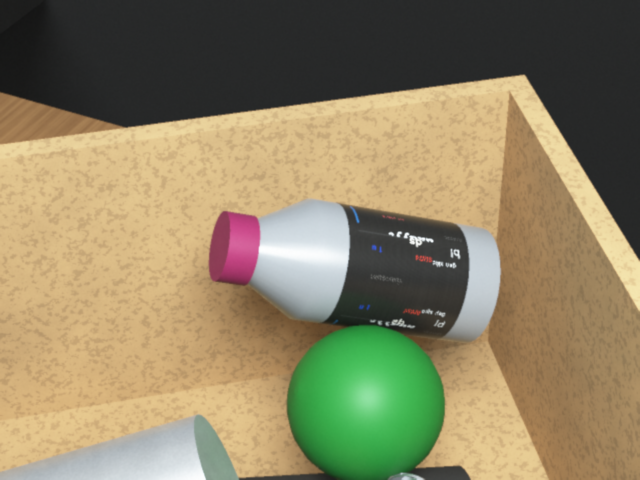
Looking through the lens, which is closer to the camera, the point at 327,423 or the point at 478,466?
the point at 327,423

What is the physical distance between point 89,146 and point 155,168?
0.109 feet

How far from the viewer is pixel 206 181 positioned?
1.985 feet

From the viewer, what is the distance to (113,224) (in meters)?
0.610

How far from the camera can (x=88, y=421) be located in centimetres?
67.4

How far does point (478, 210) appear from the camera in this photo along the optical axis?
2.137 feet

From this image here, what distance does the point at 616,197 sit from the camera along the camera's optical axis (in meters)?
1.938

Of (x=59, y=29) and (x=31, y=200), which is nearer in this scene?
(x=31, y=200)

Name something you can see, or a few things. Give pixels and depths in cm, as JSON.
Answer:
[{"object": "ball", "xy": [365, 404], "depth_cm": 50.2}]

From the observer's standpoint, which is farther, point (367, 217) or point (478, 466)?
point (478, 466)

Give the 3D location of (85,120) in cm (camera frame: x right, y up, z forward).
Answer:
(-16.6, 8.4, 89.8)

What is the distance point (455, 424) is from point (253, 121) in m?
0.198

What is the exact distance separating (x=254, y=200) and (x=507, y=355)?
166 millimetres

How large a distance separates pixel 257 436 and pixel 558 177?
8.55 inches

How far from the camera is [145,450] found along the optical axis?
0.388m

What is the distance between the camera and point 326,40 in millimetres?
2312

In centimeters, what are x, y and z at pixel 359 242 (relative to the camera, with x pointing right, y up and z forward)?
(1.6, -0.1, 52.6)

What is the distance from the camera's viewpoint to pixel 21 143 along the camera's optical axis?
1.912 feet
